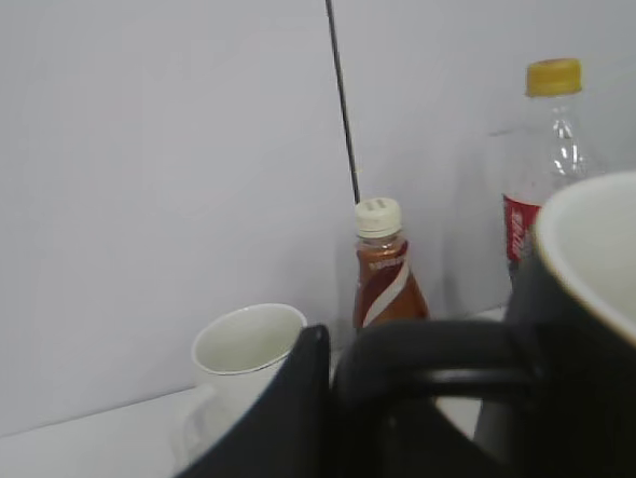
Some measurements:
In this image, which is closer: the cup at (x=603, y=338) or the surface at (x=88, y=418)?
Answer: the cup at (x=603, y=338)
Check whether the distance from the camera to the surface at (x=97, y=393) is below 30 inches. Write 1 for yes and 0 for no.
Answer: 1
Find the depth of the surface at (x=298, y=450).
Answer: ~3 inches
